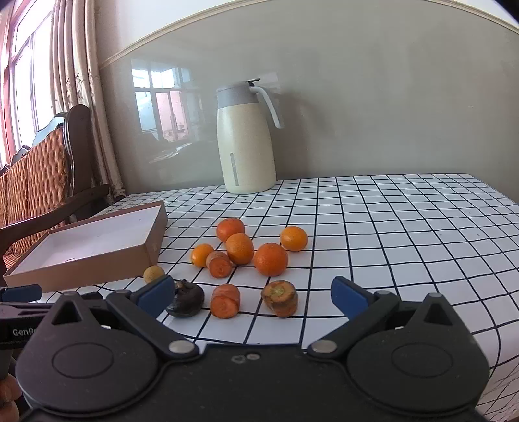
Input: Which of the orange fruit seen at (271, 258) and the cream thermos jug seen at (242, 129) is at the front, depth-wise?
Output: the orange fruit
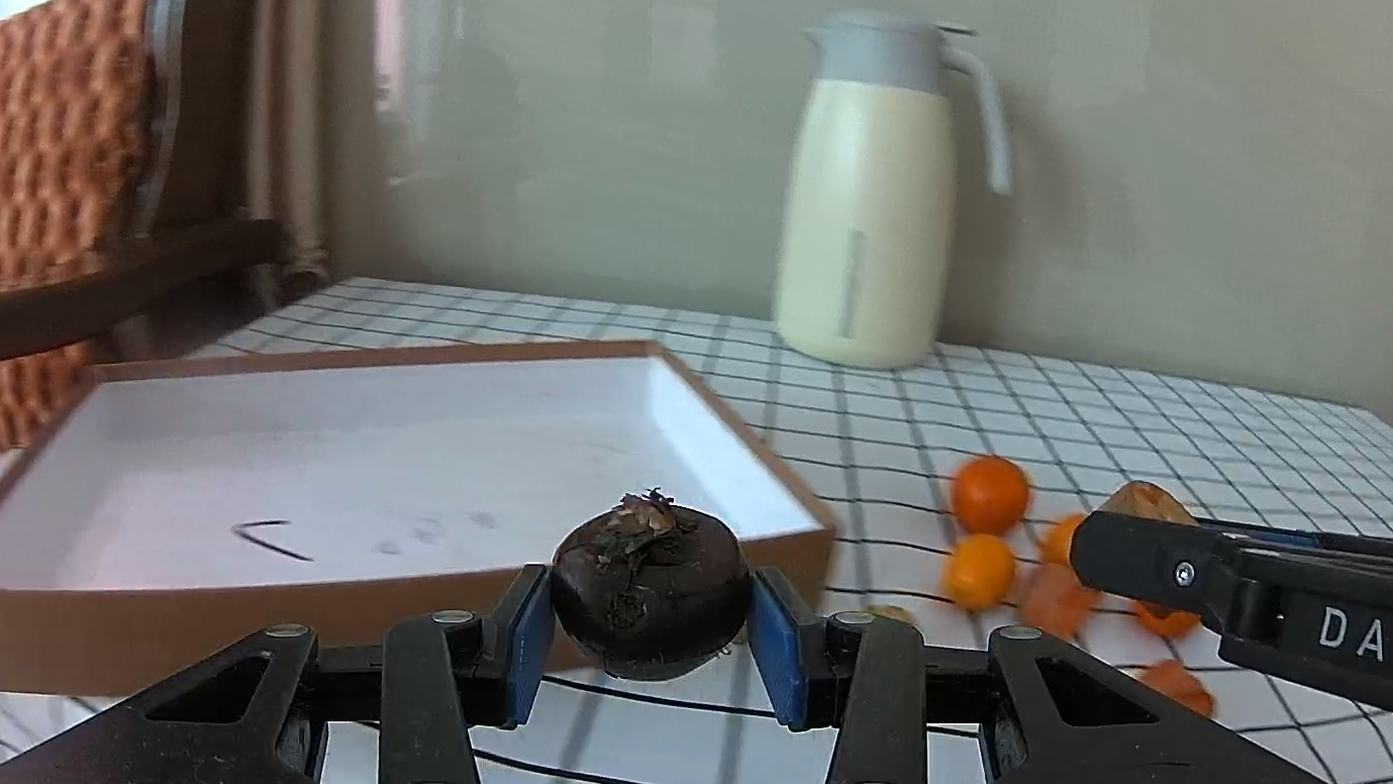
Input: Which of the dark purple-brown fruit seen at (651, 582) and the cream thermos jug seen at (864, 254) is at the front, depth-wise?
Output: the dark purple-brown fruit
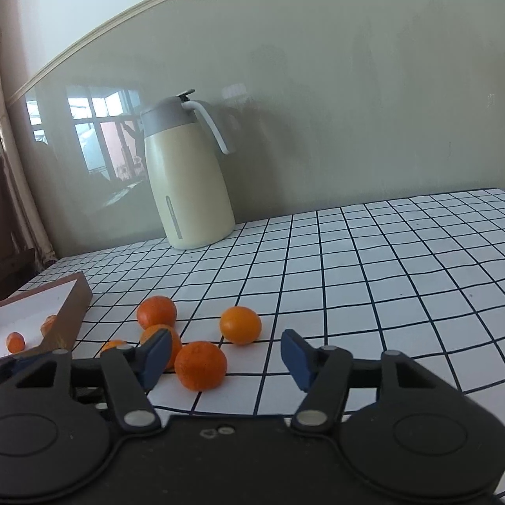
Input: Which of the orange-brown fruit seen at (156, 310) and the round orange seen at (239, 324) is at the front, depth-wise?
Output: the round orange
